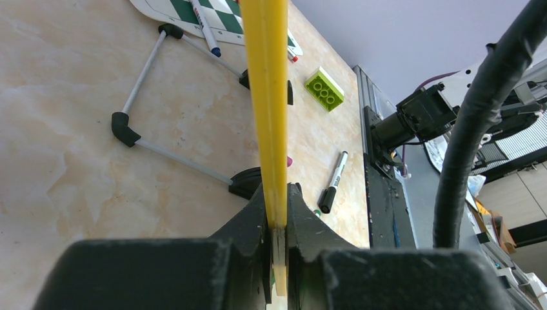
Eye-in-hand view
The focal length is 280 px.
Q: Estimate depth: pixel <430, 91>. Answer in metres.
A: 0.467
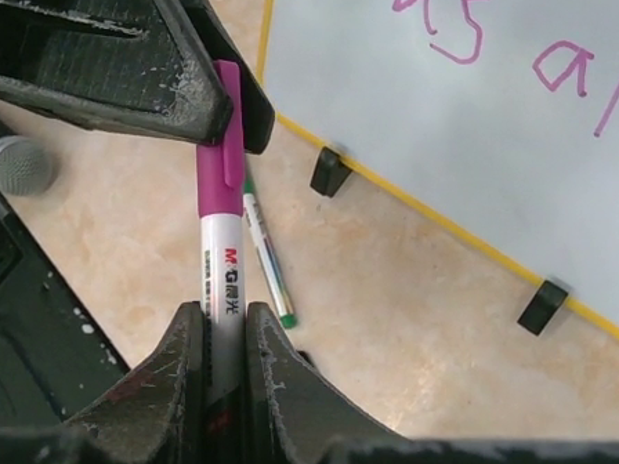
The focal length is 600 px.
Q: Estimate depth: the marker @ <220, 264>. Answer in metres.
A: 0.138
